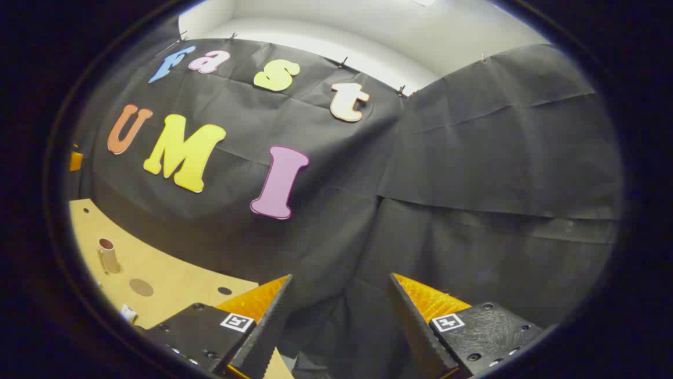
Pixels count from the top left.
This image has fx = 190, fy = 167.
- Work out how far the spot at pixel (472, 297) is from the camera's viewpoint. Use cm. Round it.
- About 33 cm
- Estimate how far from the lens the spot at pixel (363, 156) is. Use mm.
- About 886 mm
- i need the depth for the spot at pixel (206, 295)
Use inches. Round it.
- About 16 in
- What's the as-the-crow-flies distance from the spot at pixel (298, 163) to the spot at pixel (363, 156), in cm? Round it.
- About 32 cm
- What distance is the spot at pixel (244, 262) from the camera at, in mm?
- About 664 mm
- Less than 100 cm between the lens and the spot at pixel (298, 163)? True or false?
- True
